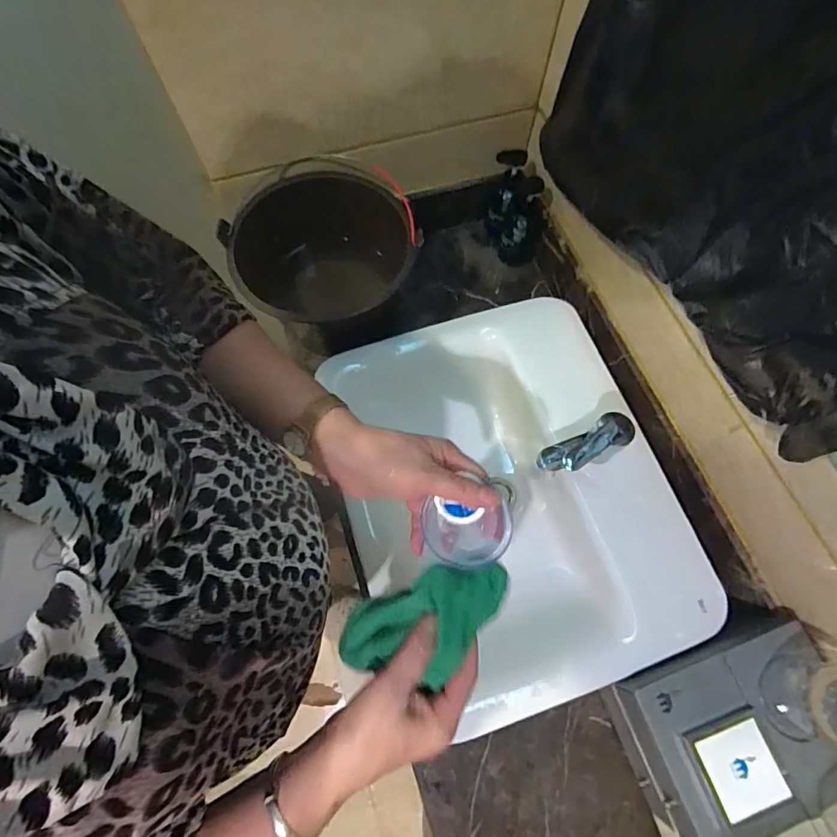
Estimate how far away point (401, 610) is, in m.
0.35
